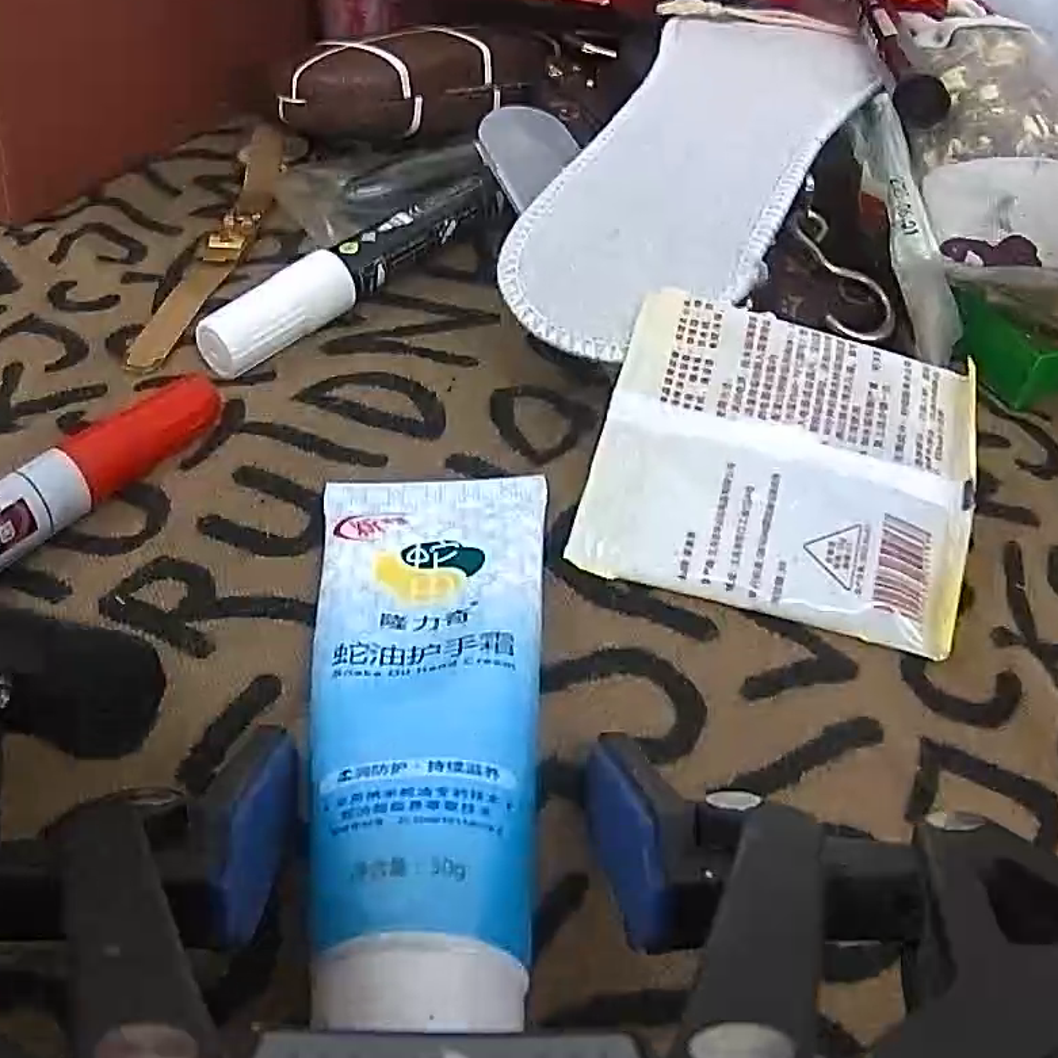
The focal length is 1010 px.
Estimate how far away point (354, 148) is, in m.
0.330
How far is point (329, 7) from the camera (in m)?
0.370
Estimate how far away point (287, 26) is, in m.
0.373
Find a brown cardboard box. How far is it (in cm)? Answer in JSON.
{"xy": [20, 57], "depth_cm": 27.2}
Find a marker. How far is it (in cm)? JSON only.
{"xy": [6, 522], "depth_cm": 18.9}
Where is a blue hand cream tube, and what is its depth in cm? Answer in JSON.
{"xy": [427, 657], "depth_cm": 14.2}
